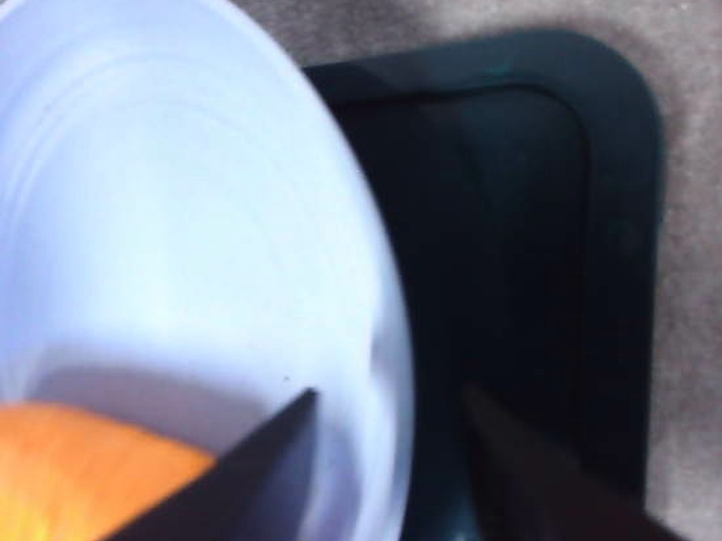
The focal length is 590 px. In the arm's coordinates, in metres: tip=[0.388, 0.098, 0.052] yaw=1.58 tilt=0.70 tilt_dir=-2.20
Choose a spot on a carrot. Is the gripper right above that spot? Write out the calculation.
Carrot: pixel (55, 474)
Going straight down, the gripper lands at: (408, 399)
Error right in the image ~ -0.086 m
Error up in the image ~ -0.024 m
Image right, in the arm's axes = (cos(yaw), sin(yaw)) = (cos(1.58), sin(1.58)) = (-0.009, 1.000)
Image up, in the arm's axes = (-sin(yaw), cos(yaw)) = (-1.000, -0.009)
Move = error right * image right + error up * image up = -0.086 * (-0.009, 1.000) + (-0.024) * (-1.000, -0.009) = (0.025, -0.086) m
Target = tip + move = (0.388, 0.098) + (0.025, -0.086) = (0.413, 0.012) m
Length of the move = sqrt(0.025**2 + (-0.086)**2) = 0.090 m
Lined up (within 0.02 m)? 0.090 >= 0.02, so no
